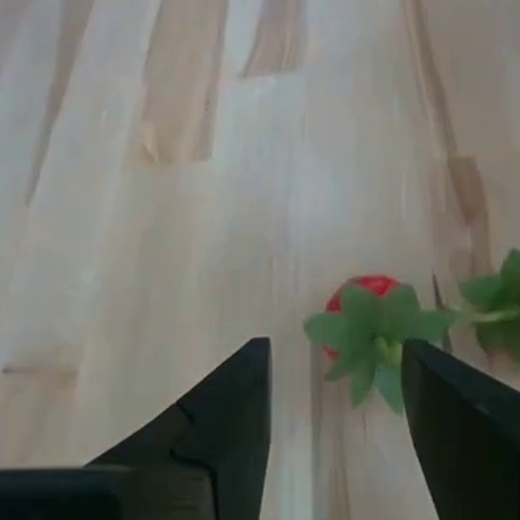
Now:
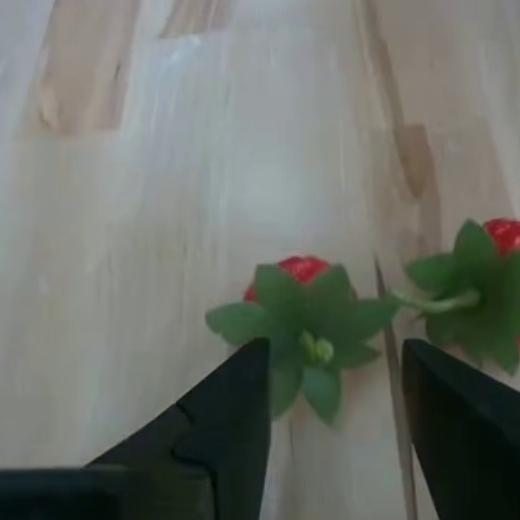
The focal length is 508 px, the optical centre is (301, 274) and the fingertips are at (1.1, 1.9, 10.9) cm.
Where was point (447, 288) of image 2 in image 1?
[494, 303]
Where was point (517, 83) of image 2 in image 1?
out of view
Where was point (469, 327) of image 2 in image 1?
[513, 335]
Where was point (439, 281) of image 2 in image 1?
[488, 297]
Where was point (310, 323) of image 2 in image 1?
[384, 330]
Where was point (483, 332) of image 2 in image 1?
out of view
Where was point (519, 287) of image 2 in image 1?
out of view
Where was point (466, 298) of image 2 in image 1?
[510, 311]
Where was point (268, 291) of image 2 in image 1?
[350, 304]
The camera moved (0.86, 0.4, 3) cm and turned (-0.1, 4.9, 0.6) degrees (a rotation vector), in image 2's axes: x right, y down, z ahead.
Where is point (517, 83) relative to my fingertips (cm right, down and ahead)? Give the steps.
Same point in image 1: out of view, so can't triangulate
Estimated depth ≈ 17.5 cm
Right of the camera = (x − centre x) × depth ÷ focal length = (517 − 301) × 17.5 ÷ 508 = 7.4 cm
Down from the camera = (y − centre y) × depth ÷ focal length = (83 − 274) × 17.5 ÷ 508 = -6.6 cm
Offset = (right, down, depth) − fingertips = (7.4, -6.6, 17.5) − (1.1, 1.9, 10.9) = (6.3, -8.5, 6.6) cm
Between the fingers? no
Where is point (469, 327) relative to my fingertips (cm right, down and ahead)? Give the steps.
Same point in image 1: (513, 335)
Lens distortion: small
Without the rotation = (513, 335) rotated by (0.1, -4.9, -0.6) degrees = (464, 330)
Parallax in x = 464 − 469 = -5 px, too small to triangulate
Estimated depth ≈ 11.7 cm
Right of the camera = (x − centre x) × depth ÷ focal length = (469 − 301) × 11.7 ÷ 508 = 3.9 cm
Down from the camera = (y − centre y) × depth ÷ focal length = (327 − 274) × 11.7 ÷ 508 = 1.2 cm
Offset = (right, down, depth) − fingertips = (3.9, 1.2, 11.7) − (1.1, 1.9, 10.9) = (2.8, -0.7, 0.8) cm
Between the fingers? maybe
